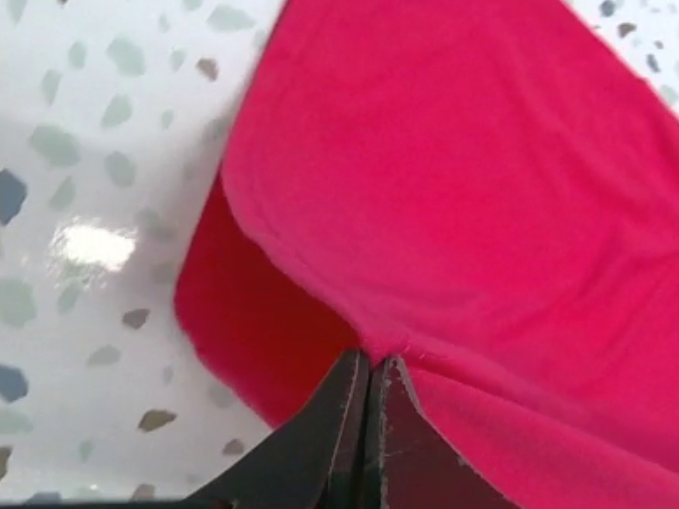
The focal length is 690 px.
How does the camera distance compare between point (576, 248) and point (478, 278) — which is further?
point (576, 248)

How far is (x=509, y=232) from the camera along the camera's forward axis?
401mm

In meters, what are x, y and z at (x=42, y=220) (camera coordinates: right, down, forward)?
(-0.119, -0.014, 0.289)

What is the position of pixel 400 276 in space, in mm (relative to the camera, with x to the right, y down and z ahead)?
(33, 12, 363)

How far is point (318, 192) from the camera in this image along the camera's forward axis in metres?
0.345

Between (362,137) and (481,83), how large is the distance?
92 millimetres

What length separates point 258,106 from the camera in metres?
0.333

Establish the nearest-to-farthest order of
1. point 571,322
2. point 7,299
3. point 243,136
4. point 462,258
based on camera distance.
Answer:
point 7,299
point 243,136
point 462,258
point 571,322

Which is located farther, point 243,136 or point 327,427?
point 243,136

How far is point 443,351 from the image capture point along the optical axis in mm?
355

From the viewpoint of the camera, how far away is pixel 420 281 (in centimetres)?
36.9

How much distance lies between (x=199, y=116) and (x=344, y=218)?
8.6 cm

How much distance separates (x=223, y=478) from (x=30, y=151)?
0.243 meters

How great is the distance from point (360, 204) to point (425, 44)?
0.103m

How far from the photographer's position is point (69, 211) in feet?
0.964

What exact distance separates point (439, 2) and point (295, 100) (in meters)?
0.115

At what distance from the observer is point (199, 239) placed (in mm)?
316

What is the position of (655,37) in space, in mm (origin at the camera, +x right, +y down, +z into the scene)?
(234, -161, 483)

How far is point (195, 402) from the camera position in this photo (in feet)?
1.024

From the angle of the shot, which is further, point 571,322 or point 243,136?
point 571,322

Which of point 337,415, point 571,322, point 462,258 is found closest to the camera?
point 337,415

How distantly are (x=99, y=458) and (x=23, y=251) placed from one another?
90mm

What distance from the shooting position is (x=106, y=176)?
30.2 cm
